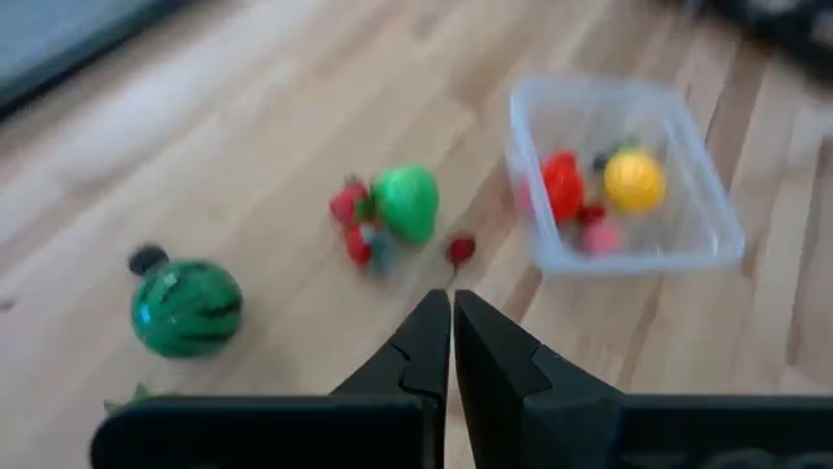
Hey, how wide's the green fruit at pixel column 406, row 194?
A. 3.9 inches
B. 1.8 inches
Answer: B
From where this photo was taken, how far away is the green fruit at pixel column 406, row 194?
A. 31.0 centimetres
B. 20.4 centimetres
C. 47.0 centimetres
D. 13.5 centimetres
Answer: A
